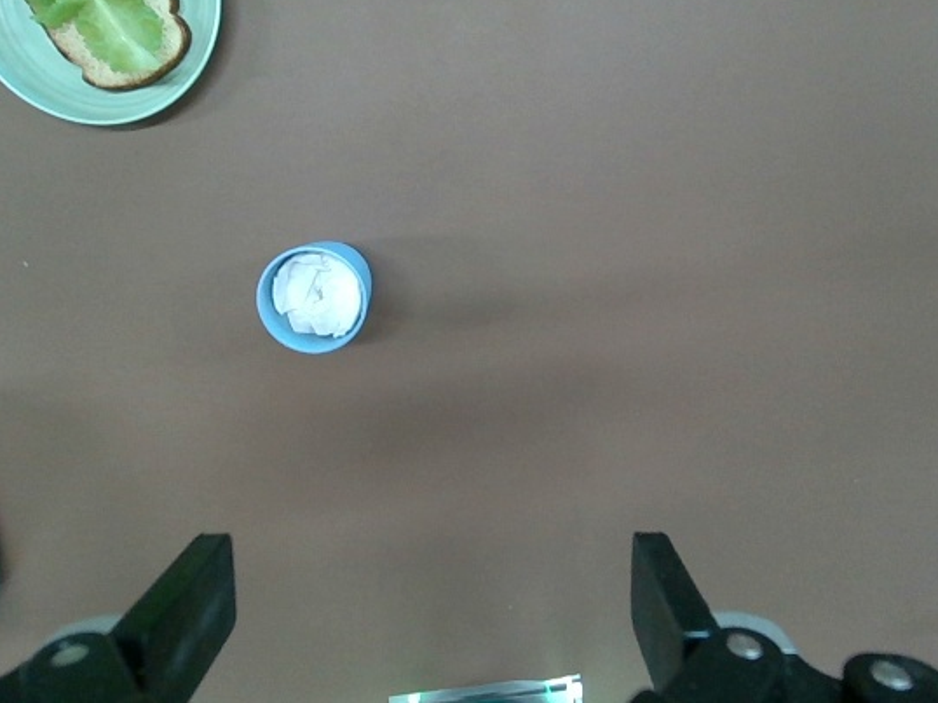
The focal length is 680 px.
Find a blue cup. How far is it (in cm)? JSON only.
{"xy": [311, 344], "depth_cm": 49.9}
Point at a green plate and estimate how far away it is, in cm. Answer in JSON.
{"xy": [13, 44], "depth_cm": 52.6}
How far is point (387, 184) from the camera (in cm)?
57.0
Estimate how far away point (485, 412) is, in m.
0.61
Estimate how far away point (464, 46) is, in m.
0.55
